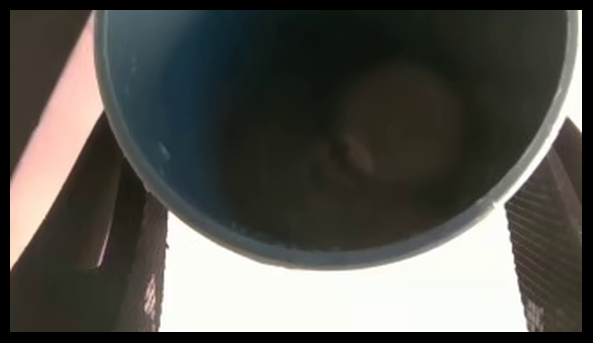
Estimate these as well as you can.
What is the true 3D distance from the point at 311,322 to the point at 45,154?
36.2 cm
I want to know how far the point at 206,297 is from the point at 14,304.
58.8 cm
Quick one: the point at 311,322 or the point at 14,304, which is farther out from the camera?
The point at 311,322
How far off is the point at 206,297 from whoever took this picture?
64.6 cm
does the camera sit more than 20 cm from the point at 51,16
Yes
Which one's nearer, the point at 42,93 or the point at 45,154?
The point at 42,93
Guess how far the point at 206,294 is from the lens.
64.5 cm
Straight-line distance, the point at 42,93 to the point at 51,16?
11.7 cm
